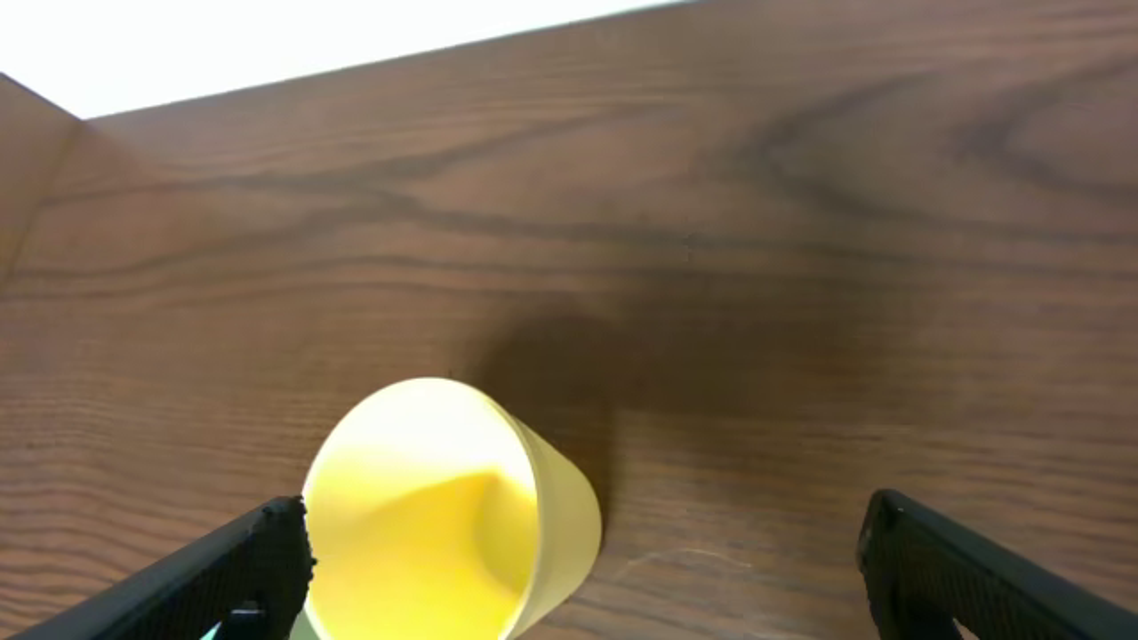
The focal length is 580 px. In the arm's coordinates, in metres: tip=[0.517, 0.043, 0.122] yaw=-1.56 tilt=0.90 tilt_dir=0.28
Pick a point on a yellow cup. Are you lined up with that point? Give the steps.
Yellow cup: pixel (436, 516)
Where the gripper would land if lowered straight down: (679, 548)
Offset right in the picture ≈ -0.080 m
Offset up in the picture ≈ 0.010 m
Picture right, in the arm's axes = (cos(yaw), sin(yaw)) = (cos(-1.56), sin(-1.56)) = (0.011, -1.000)
Picture up, in the arm's axes = (-sin(yaw), cos(yaw)) = (1.000, 0.011)
Move = offset right × picture right + offset up × picture up = -0.080 × (0.011, -1.000) + 0.010 × (1.000, 0.011) = (0.009, 0.080) m
Target = tip + move = (0.517, 0.043) + (0.009, 0.080) = (0.526, 0.123) m
Length of the move = √(0.009² + 0.080²) = 0.081 m
Lined up (within 0.02 m)? 0.081 ≥ 0.02, so no
